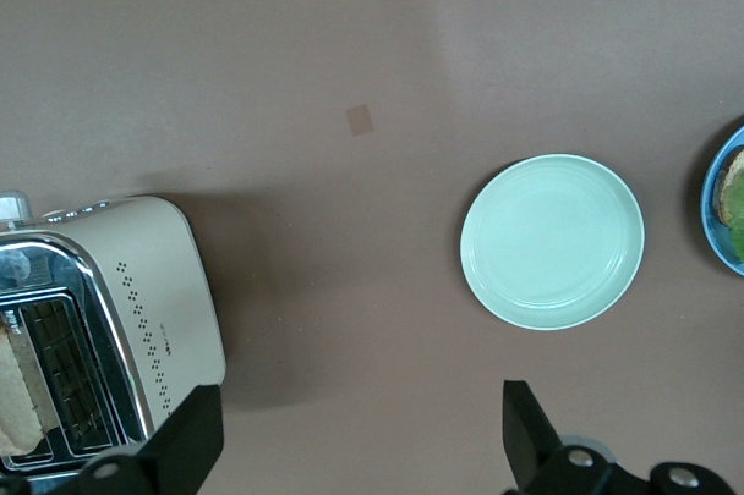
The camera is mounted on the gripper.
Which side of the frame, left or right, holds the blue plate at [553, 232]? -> right
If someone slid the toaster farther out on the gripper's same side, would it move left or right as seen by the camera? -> left
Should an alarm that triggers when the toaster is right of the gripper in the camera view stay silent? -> yes
